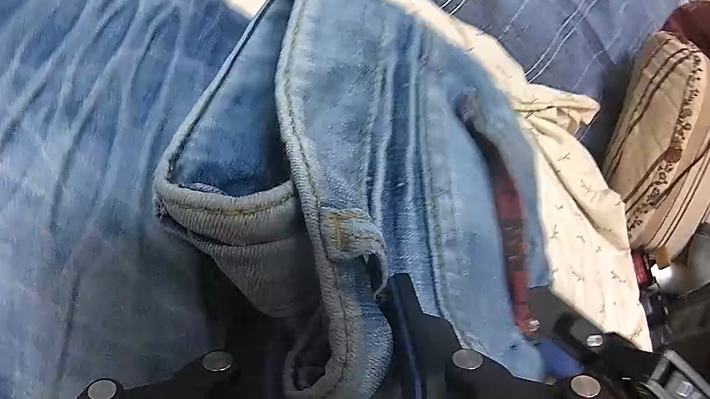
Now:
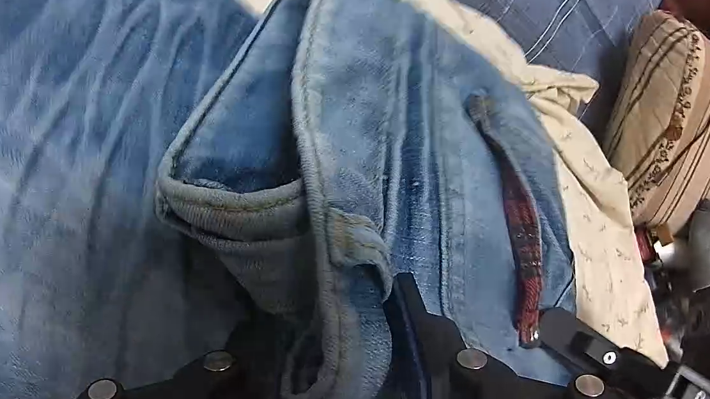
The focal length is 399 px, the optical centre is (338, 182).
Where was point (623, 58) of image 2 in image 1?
[625, 80]
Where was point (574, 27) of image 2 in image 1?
[576, 48]
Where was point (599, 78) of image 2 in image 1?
[601, 100]
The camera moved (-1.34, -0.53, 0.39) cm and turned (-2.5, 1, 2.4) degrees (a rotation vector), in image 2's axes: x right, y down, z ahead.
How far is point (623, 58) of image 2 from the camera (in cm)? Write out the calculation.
Same point in image 1: (625, 80)
Lens distortion: too large to triangulate
Depth ≈ 48.3 cm
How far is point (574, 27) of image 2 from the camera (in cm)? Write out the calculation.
Same point in image 1: (576, 48)
Lens distortion: too large to triangulate
Depth ≈ 44.9 cm
